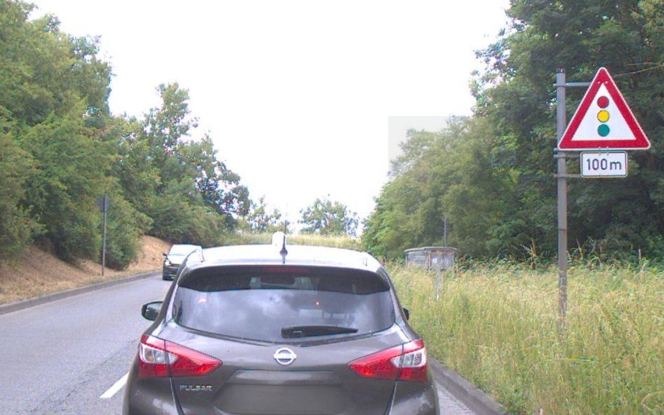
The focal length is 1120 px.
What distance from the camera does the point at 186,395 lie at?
5.81 meters

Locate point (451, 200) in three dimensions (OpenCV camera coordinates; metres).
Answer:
(2.36, -0.13, 22.33)

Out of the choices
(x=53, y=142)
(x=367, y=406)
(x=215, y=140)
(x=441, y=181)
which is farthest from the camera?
(x=215, y=140)

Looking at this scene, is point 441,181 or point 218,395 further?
point 441,181

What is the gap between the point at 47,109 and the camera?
37.3 meters

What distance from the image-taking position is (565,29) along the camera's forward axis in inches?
1190

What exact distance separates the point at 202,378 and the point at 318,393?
61cm

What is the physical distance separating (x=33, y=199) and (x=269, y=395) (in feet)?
94.1

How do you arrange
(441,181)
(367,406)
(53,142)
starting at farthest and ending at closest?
(53,142) → (441,181) → (367,406)

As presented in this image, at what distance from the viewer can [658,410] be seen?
702 centimetres

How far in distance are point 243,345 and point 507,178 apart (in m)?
30.0

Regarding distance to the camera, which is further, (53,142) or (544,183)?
(544,183)

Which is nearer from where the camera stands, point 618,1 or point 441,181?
point 441,181

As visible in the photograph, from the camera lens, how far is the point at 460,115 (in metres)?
48.4

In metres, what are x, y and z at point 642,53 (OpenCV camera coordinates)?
(8.20, -3.88, 30.04)

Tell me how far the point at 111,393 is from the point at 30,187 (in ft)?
76.7

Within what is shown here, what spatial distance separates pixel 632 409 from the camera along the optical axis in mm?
7169

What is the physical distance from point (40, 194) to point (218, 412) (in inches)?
1126

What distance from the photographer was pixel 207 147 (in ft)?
256

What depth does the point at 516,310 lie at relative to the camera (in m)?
11.4

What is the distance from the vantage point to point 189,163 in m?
78.5

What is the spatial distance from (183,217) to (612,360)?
213ft

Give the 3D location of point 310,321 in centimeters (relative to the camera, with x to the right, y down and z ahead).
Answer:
(-11, 57, 591)
